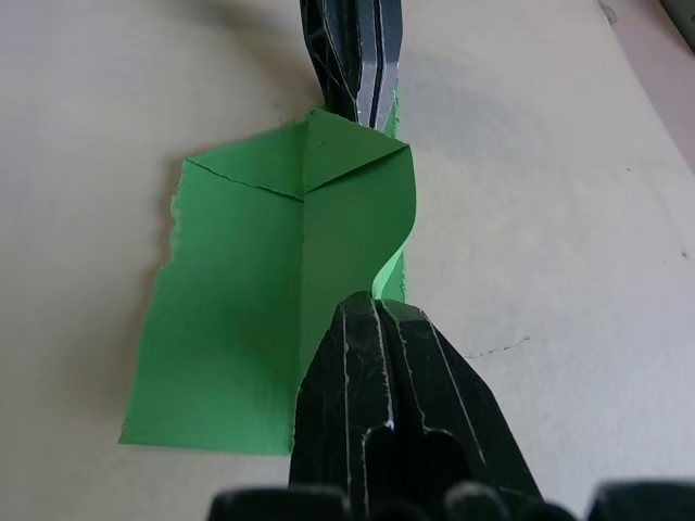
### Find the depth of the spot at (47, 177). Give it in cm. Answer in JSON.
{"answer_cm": 10.7}

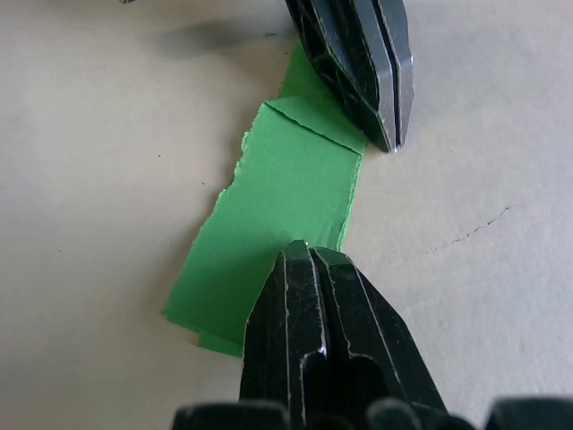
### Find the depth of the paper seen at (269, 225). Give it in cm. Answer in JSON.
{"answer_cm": 11.1}

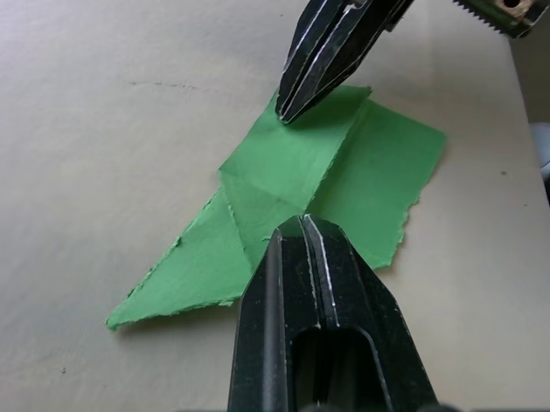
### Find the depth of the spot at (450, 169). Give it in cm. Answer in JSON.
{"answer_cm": 15.8}

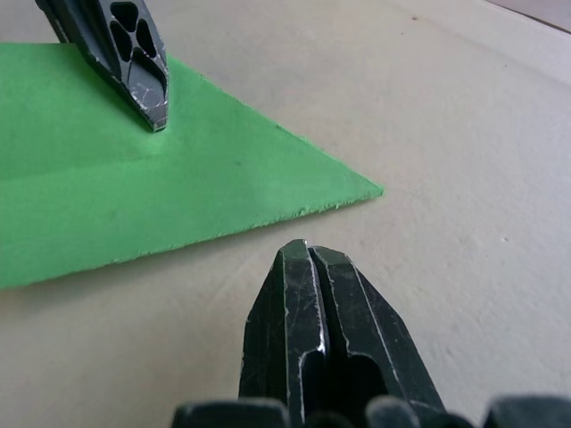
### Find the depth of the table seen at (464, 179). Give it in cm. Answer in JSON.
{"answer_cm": 14.2}

